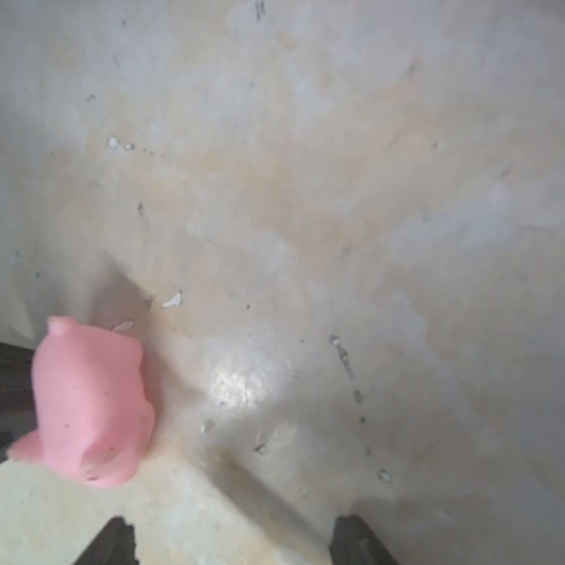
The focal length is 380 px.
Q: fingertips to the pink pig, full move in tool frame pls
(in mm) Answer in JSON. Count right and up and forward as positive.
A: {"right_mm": -42, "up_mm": 22, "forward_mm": 14}
